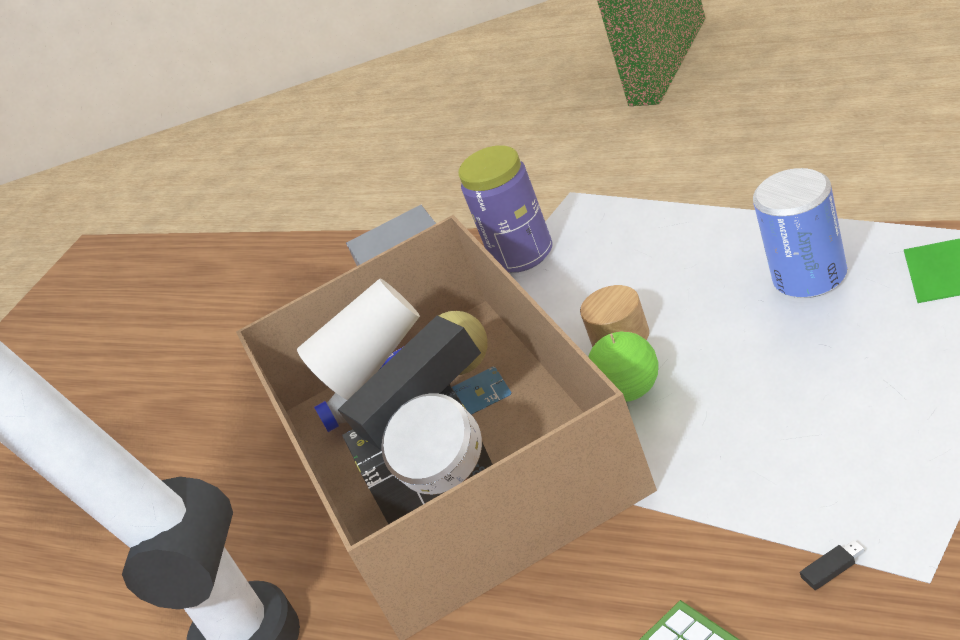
<question>Length of the straight line joining the cup near x=359, y=339 and point x=397, y=543, in metres? Tell me briefly.</question>
<answer>Around 0.26 m.</answer>
<question>If you stretched a string from the cylinder near x=613, y=313 straight to the block near x=410, y=377, how long would it be, in metres? Tell me briefly.</question>
<answer>0.23 m or so.</answer>
<question>ok so the plug near x=831, y=564 and the block near x=410, y=377, which one is further away from the camera in this shot
Tell me briefly.</question>
<answer>That would be the block.</answer>
<question>Is point x=149, y=147 farther from the camera than the cylinder near x=613, y=313, or is it the other way around? Tell me briefly.</question>
<answer>My answer is point x=149, y=147.</answer>
<question>Tell me if point x=909, y=134 is nearer to the camera than 1 m.</question>
<answer>no</answer>
